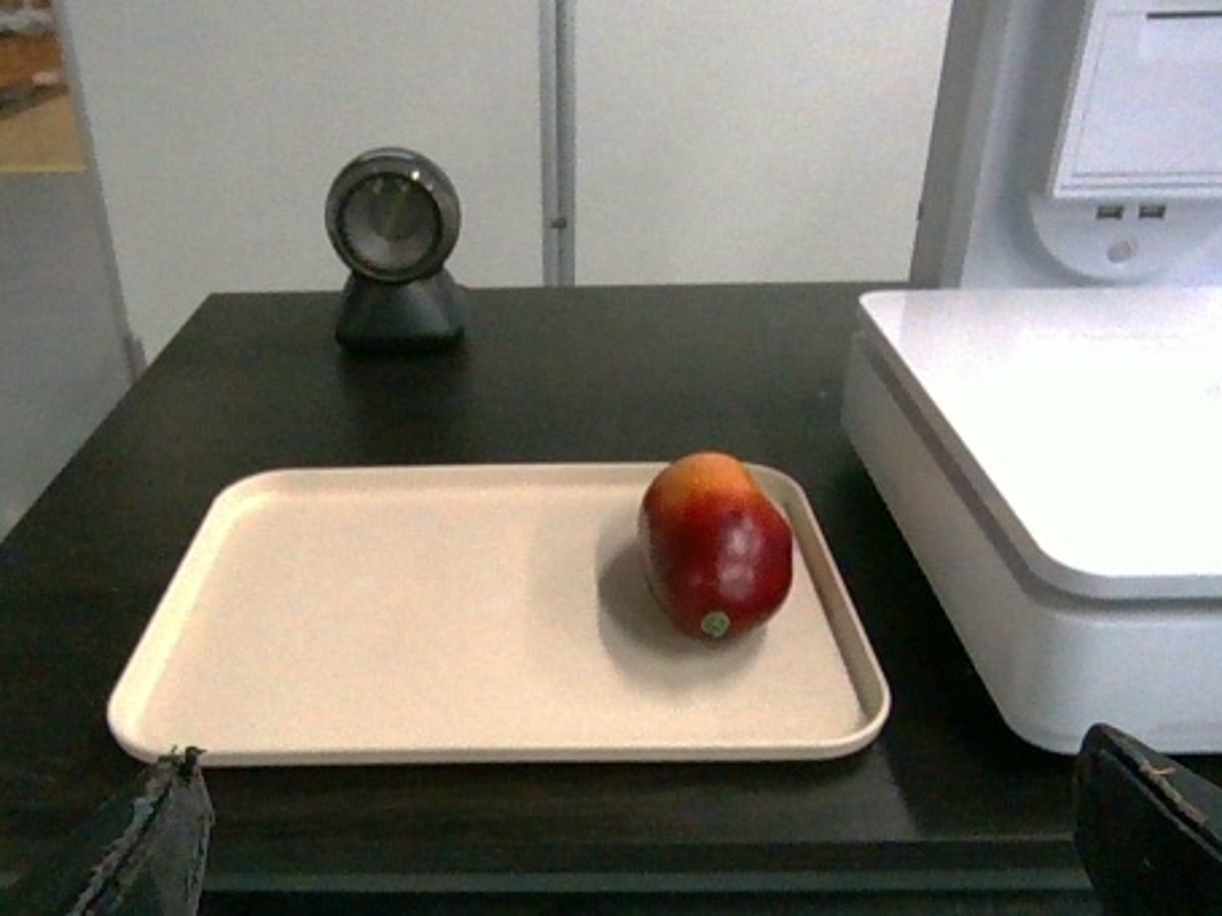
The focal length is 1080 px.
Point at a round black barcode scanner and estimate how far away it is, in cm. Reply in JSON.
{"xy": [398, 243], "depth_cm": 73.5}
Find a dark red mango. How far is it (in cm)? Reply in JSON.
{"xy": [718, 546], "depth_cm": 43.0}
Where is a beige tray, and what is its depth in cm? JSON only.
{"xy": [404, 629], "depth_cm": 47.3}
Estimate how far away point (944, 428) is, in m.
0.44
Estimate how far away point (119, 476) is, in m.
0.61
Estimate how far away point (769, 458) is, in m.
0.60
